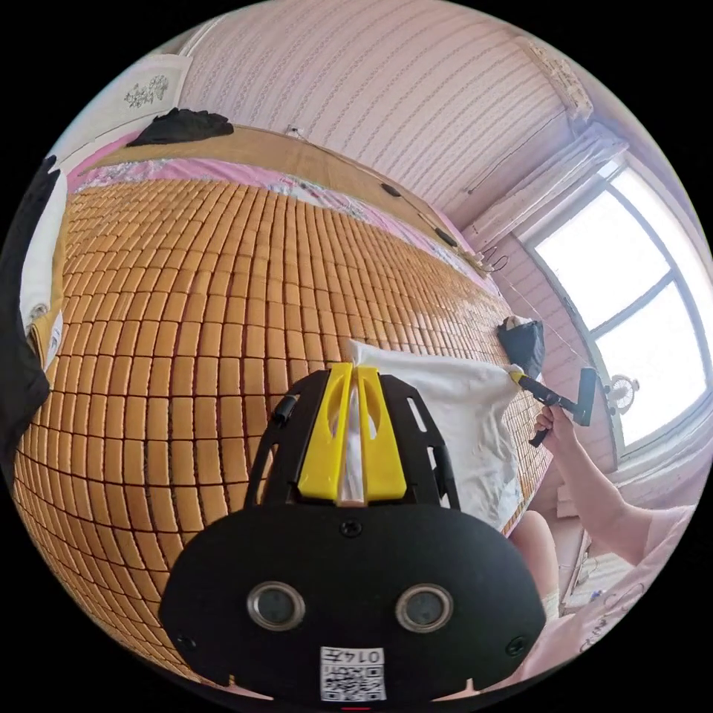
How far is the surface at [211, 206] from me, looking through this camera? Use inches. I'd say 9in.
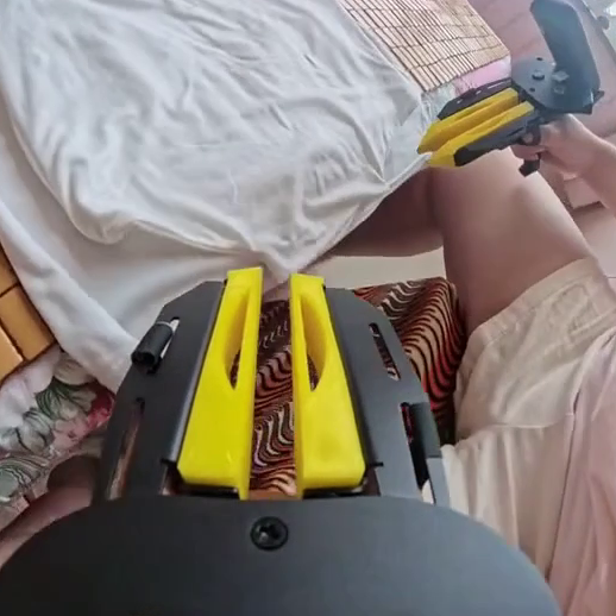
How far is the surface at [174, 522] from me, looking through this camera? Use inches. I'd say 2in.
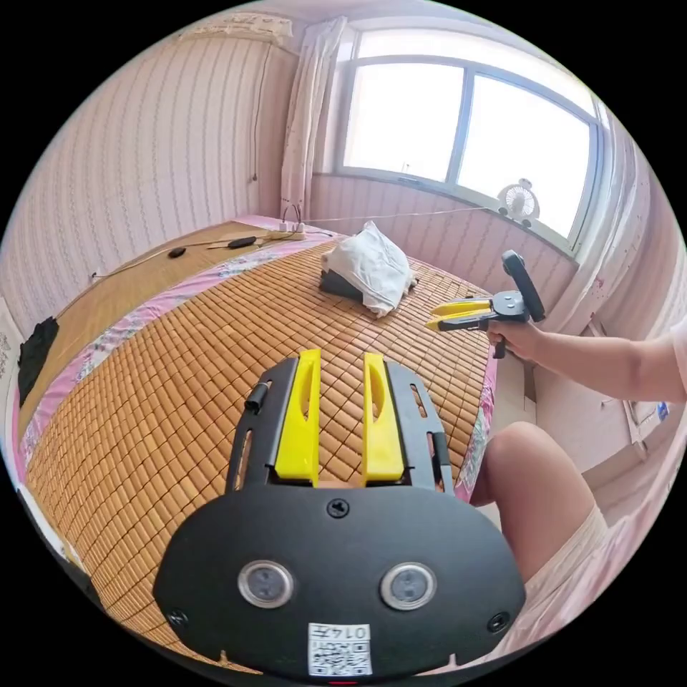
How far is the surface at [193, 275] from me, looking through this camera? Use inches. I'd say 24in.
